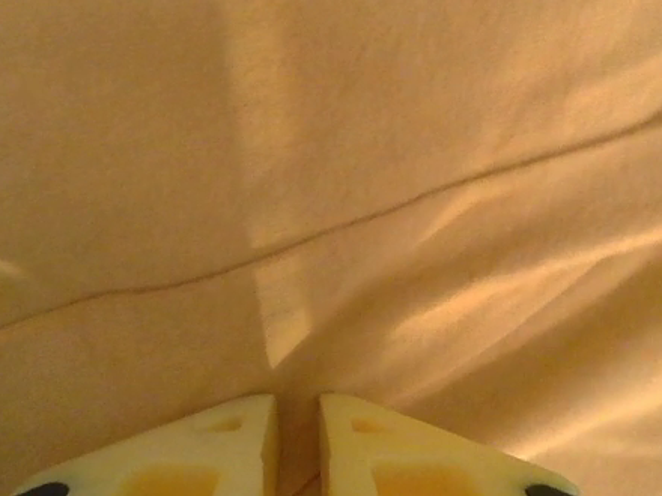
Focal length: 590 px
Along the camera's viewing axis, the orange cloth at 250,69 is 0.079 meters out.
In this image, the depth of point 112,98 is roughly 0.075 meters.
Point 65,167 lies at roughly 0.076 meters from the camera.
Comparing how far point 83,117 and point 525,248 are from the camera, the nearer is point 83,117.
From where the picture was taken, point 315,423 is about 0.094 meters away.
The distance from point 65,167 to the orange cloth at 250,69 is 0.028 meters.
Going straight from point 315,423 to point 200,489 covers 0.029 meters.
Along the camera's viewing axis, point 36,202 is 0.076 meters out.
